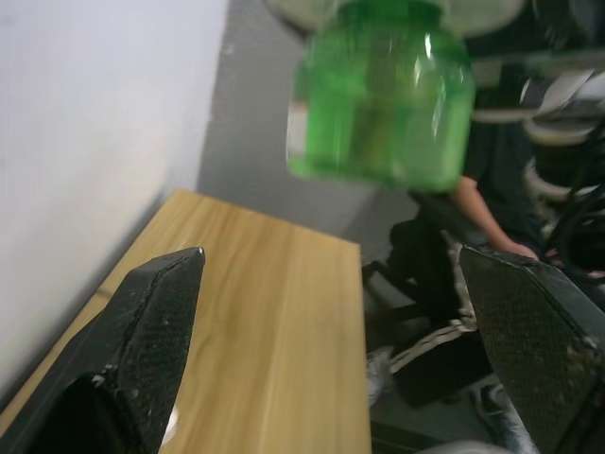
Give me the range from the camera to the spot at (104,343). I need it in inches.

Looks like 2.4in.

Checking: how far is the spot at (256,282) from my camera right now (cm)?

42.2cm.

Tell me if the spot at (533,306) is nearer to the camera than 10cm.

yep

